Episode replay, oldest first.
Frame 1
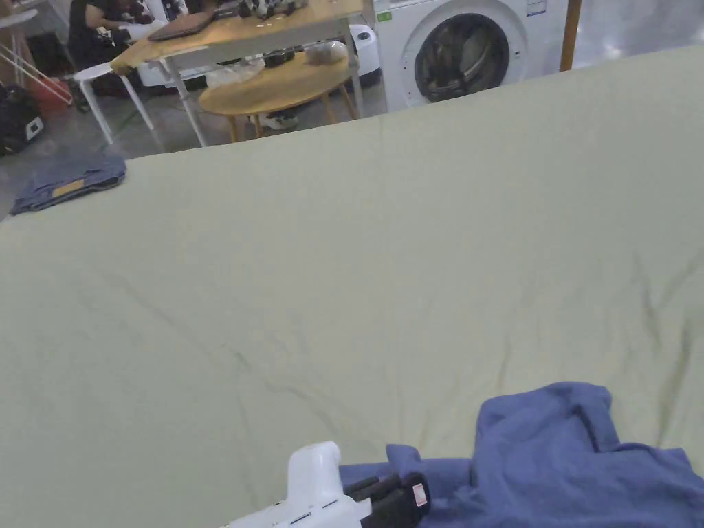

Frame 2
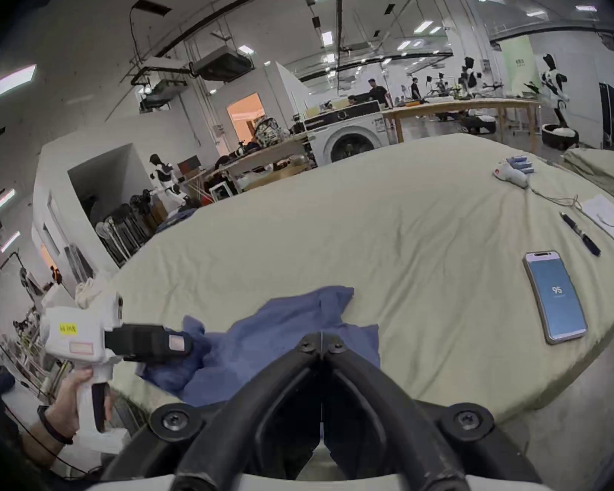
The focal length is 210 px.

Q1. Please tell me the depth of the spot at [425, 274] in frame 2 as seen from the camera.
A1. 0.9 feet

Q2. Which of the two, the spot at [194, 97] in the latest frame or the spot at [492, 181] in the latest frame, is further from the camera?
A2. the spot at [194, 97] in the latest frame

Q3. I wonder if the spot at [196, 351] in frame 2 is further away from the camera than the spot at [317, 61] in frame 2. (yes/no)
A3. no

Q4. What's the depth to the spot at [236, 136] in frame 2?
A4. 19.4 feet

